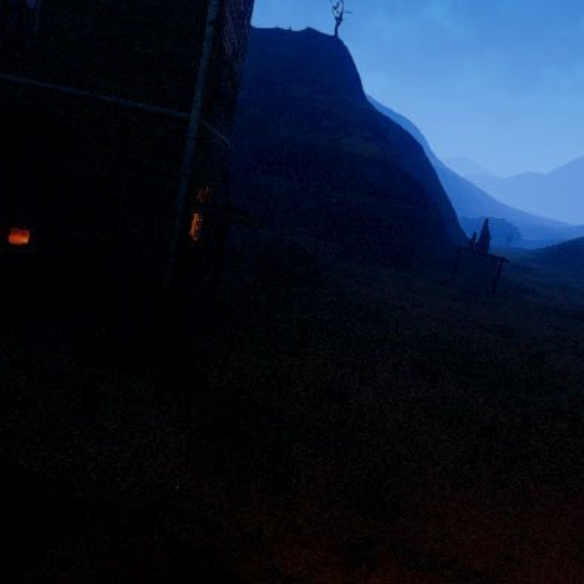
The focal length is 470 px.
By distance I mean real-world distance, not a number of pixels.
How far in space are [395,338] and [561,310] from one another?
1671cm

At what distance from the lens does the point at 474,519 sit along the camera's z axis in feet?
22.7

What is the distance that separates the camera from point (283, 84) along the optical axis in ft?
152

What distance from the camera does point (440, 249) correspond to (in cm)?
3358

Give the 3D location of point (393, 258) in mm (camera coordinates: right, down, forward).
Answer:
(6196, -2171, 28546)

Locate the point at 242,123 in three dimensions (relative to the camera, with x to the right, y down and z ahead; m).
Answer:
(-3.84, -13.38, 36.07)

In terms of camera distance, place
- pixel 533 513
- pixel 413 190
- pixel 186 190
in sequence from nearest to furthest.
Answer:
1. pixel 533 513
2. pixel 186 190
3. pixel 413 190

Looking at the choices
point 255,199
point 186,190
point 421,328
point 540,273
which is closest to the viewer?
point 186,190

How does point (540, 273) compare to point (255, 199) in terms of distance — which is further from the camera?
point (540, 273)

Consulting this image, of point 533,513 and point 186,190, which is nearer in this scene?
point 533,513

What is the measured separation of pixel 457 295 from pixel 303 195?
11.2 m

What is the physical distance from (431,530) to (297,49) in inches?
2118

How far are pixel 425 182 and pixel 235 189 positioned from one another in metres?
30.2

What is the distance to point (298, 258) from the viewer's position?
64.0ft

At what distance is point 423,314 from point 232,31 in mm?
11910

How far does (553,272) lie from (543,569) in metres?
48.9

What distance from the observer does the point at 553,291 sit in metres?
34.2

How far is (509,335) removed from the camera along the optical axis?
1766cm

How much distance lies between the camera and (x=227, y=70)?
533 inches

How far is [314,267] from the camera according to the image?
19.7 metres

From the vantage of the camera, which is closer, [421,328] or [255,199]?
[421,328]

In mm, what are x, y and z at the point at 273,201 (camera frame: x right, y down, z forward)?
(-1104, -5698, 28577)

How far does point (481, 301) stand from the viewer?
23779mm
